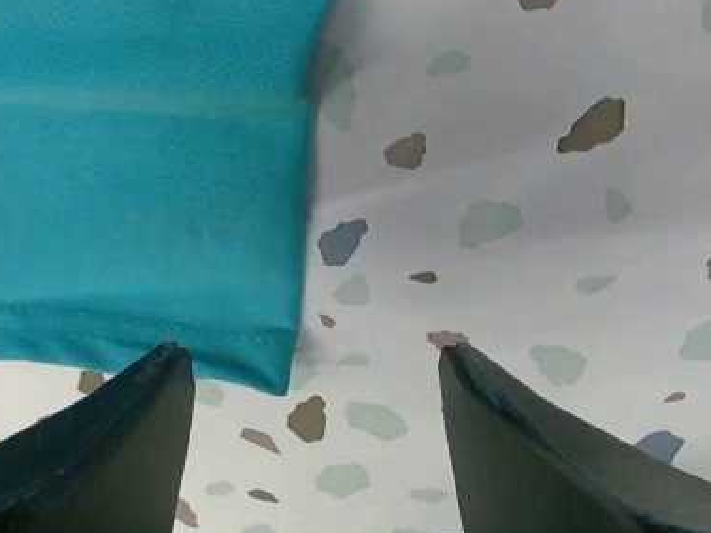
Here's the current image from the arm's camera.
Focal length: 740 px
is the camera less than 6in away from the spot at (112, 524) Yes
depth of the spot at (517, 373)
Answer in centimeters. Looks like 19.4cm.
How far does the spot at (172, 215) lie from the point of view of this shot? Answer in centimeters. Around 17.7cm.
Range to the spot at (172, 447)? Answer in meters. About 0.126m.
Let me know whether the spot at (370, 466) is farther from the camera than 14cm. Yes
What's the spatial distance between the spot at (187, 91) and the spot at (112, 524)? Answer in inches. Looks like 3.7in.
